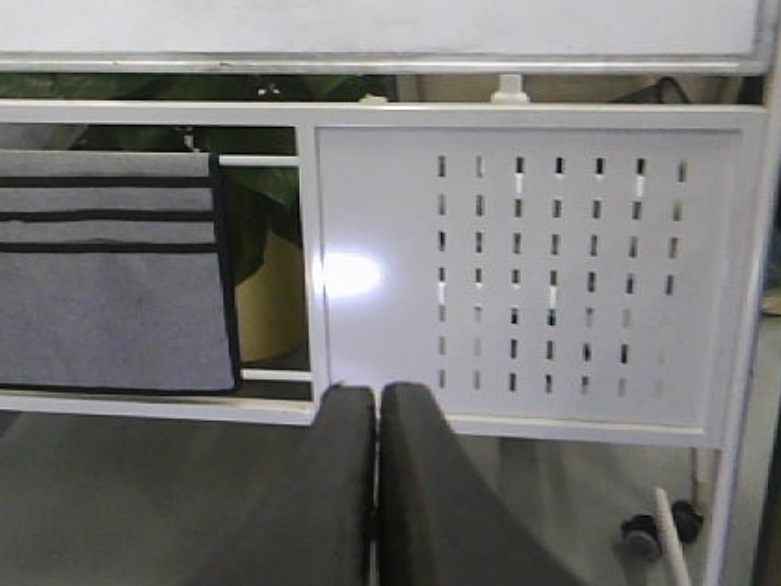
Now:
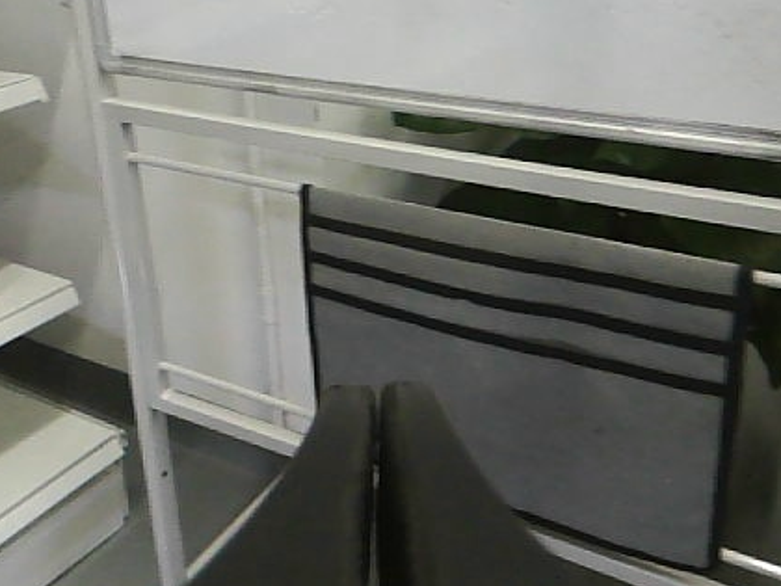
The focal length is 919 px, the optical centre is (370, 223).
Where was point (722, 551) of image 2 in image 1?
[242, 372]
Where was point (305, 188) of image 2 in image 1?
out of view
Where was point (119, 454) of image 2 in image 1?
out of view
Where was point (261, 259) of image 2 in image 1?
out of view
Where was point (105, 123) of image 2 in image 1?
out of view
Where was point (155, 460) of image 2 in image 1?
out of view
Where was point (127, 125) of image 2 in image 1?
out of view
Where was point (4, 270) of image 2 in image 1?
out of view
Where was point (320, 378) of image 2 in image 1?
out of view
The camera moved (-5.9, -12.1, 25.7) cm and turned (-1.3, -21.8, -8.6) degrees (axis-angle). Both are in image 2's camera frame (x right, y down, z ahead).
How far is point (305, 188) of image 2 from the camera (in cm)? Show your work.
In image 1: out of view, so can't triangulate
Depth by eye ≈ 86.0 cm
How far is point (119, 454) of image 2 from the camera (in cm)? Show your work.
In image 1: out of view, so can't triangulate
Depth by eye ≈ 143.9 cm
